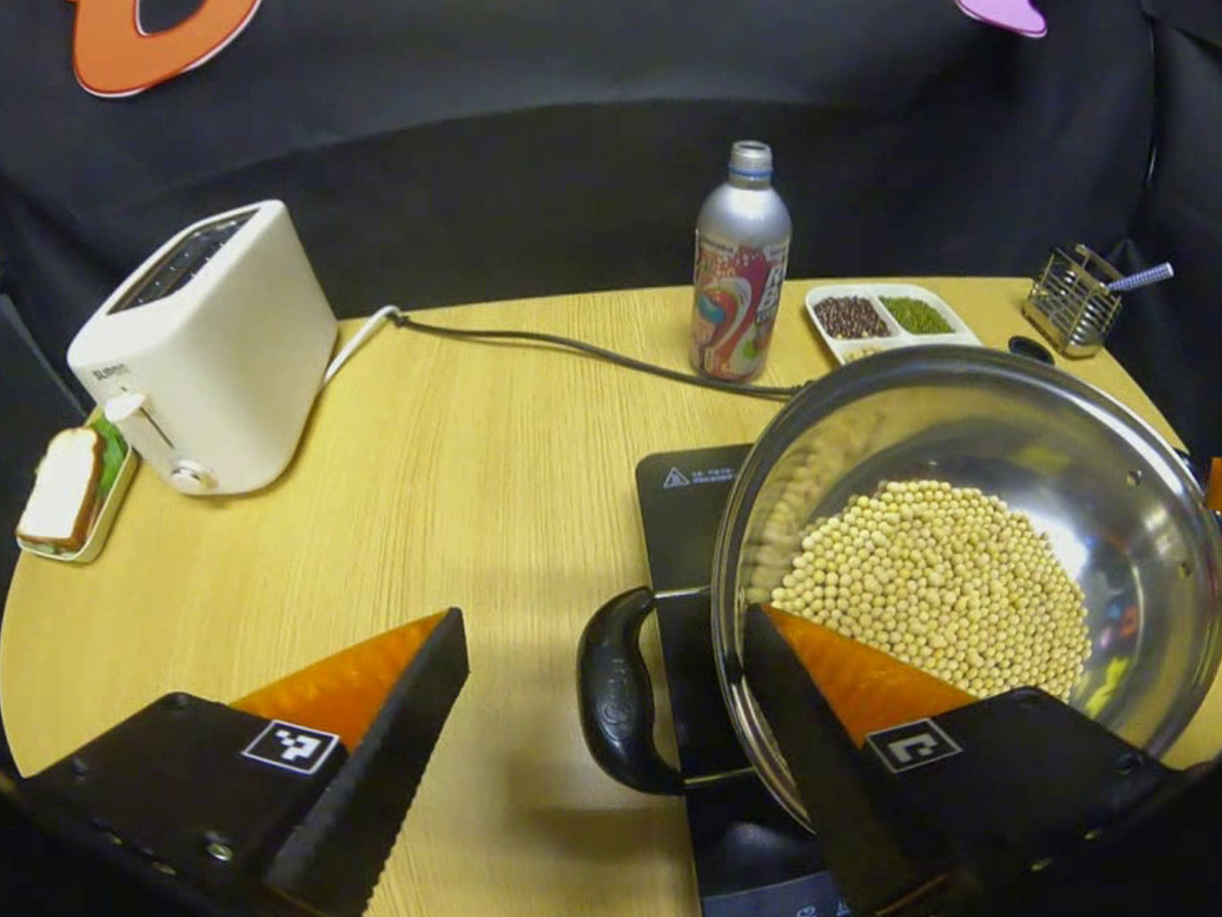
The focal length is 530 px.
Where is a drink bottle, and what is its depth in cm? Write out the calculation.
Pixel: (740, 289)
Opposite edges: (695, 259), (787, 263)
Size in the image = √((787 - 695)² + (263 - 259)²) = 92 px
True size ≈ 5.7 cm
Depth = focal length × true size / size in the image = 530 × 5.7 / 92 = 32.8 cm
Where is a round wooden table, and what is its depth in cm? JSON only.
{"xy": [386, 540], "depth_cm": 29.6}
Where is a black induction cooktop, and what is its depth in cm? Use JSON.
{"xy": [695, 498], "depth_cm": 24.6}
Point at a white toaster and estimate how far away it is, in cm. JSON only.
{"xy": [212, 348], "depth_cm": 25.4}
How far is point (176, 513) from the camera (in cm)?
29.7
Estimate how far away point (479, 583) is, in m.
0.27
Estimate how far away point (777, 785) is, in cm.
9.4
